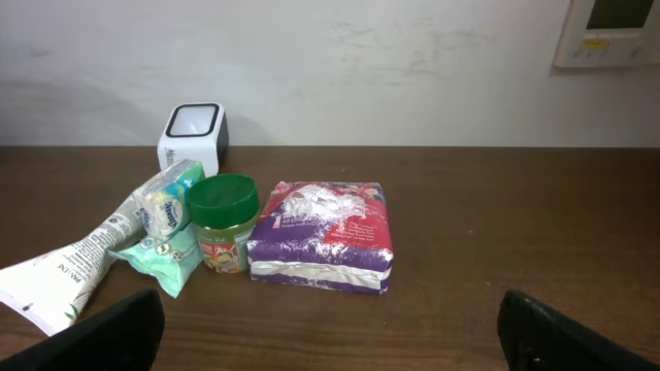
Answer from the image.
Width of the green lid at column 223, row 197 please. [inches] 2.5 inches
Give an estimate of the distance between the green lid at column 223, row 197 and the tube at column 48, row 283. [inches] 6.2 inches
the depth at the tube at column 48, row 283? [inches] 10.9 inches
